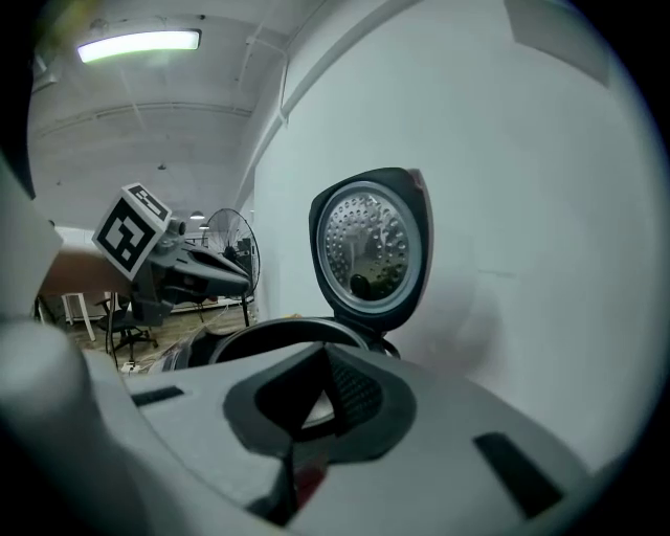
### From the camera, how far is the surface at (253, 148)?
About 170.8 centimetres.

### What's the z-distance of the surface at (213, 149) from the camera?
About 262.0 centimetres.

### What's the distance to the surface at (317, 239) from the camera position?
About 35.8 centimetres.

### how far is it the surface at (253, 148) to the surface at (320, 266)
About 228.9 centimetres.

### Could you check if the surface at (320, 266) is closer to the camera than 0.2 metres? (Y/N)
N.

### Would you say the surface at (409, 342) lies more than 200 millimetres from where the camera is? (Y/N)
Y.

